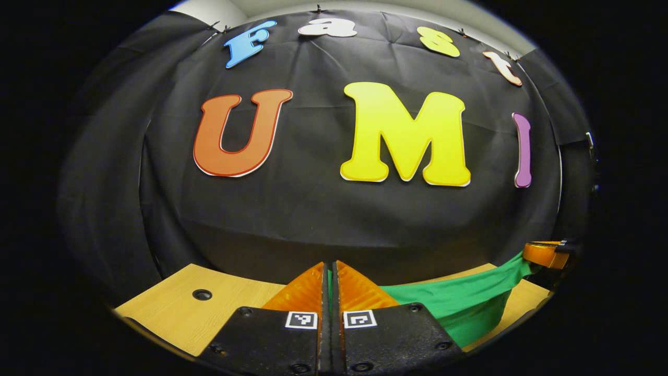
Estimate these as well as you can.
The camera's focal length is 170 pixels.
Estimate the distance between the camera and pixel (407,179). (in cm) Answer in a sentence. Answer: The camera is 35.5 cm from pixel (407,179).
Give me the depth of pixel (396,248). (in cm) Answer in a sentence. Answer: It's about 36.3 cm away.
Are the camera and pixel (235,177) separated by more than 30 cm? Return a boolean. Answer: true
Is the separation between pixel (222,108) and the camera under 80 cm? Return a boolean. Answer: true
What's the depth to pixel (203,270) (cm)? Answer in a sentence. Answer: That's 35.2 cm.
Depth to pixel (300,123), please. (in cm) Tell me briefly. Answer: 35.8 cm from the camera.
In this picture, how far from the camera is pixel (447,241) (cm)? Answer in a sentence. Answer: The camera is 35.9 cm from pixel (447,241).
